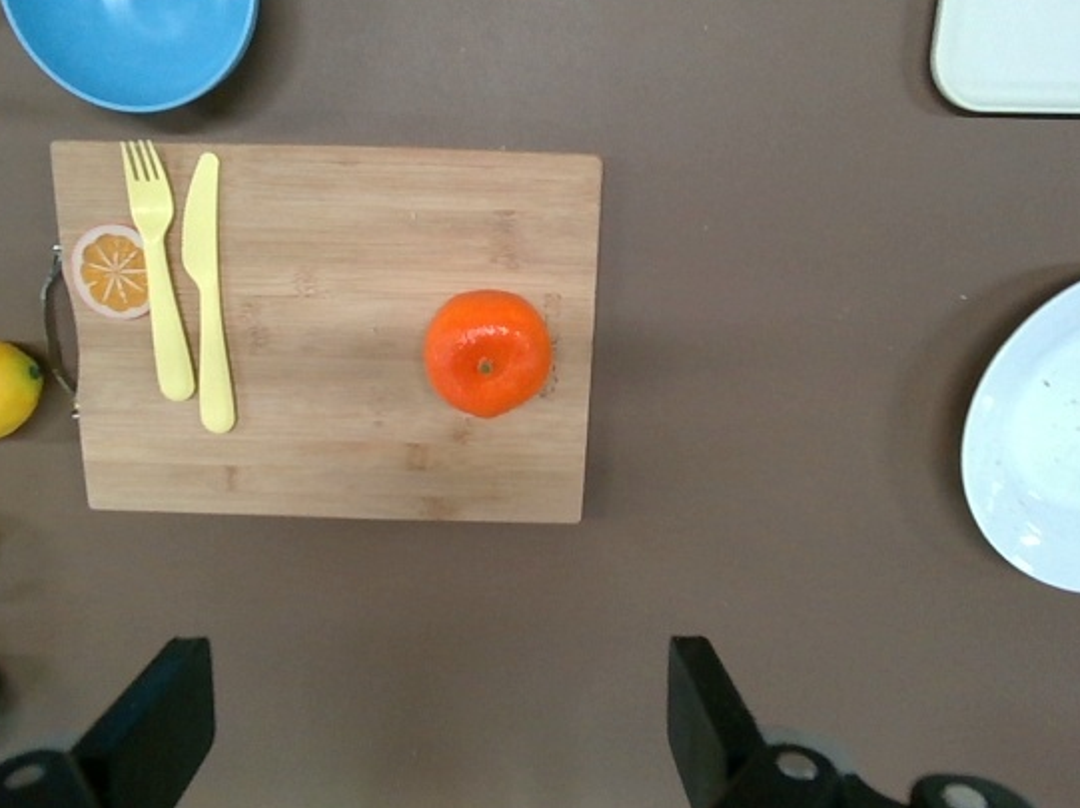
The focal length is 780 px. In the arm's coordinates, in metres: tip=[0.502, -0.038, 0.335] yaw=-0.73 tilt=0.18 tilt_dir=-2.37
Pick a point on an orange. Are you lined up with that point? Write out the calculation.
Orange: at (488, 344)
Going straight down, the gripper lands at: (478, 342)
Error right in the image ≈ 0.005 m
Error up in the image ≈ -0.001 m
Image right, in the arm's axes = (cos(yaw), sin(yaw)) = (cos(-0.73), sin(-0.73)) = (0.745, -0.667)
Image up, in the arm's axes = (-sin(yaw), cos(yaw)) = (0.667, 0.745)
Move = error right × image right + error up × image up = 0.005 × (0.745, -0.667) + (-0.001) × (0.667, 0.745) = (0.003, -0.004) m
New position = tip + move = (0.502, -0.038) + (0.003, -0.004) = (0.505, -0.042) m
Length of the move = √(0.003² + (-0.004)²) = 0.005 m
Lined up (within 0.02 m)? 0.005 < 0.02, so yes
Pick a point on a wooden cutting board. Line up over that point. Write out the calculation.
Wooden cutting board: at (346, 242)
Going straight down, the gripper lands at: (478, 342)
Error right in the image ≈ -0.081 m
Error up in the image ≈ 0.050 m
Image right, in the arm's axes = (cos(yaw), sin(yaw)) = (cos(-0.73), sin(-0.73)) = (0.745, -0.667)
Image up, in the arm's axes = (-sin(yaw), cos(yaw)) = (0.667, 0.745)
Move = error right × image right + error up × image up = -0.081 × (0.745, -0.667) + 0.050 × (0.667, 0.745) = (-0.027, 0.091) m
New position = tip + move = (0.502, -0.038) + (-0.027, 0.091) = (0.475, 0.053) m
Length of the move = √((-0.027)² + 0.091²) = 0.095 m
Lined up before moving (within 0.02 m)? 0.095 ≥ 0.02, so no
